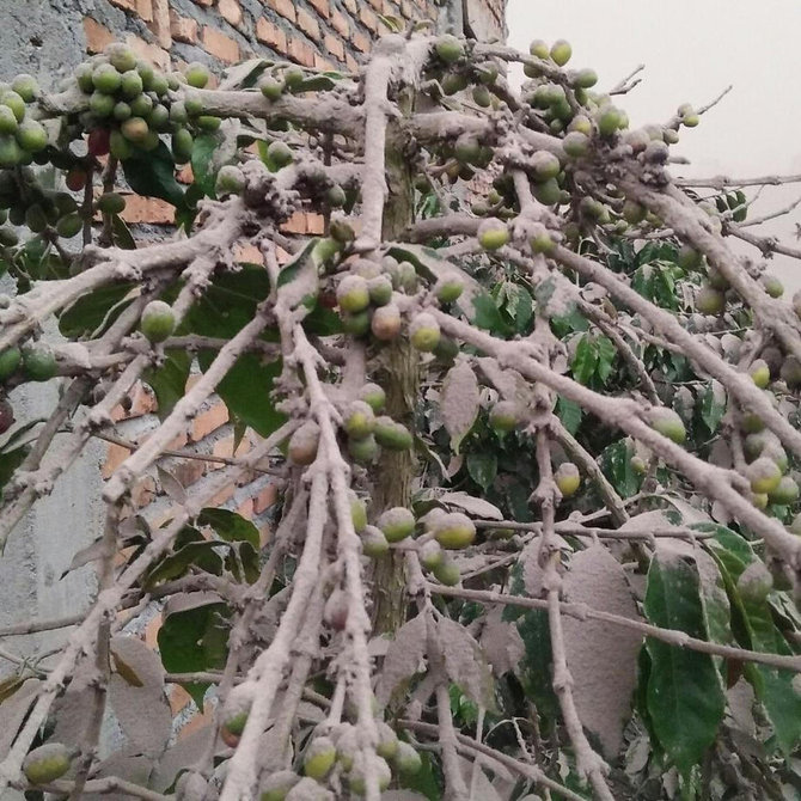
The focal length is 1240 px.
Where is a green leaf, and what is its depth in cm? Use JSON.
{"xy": [682, 667], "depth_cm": 54.4}
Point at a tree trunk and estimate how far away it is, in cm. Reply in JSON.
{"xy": [395, 409], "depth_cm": 63.2}
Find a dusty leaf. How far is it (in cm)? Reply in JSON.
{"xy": [601, 646], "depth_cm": 55.1}
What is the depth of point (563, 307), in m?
0.547
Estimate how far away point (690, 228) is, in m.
0.560
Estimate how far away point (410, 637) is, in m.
0.566
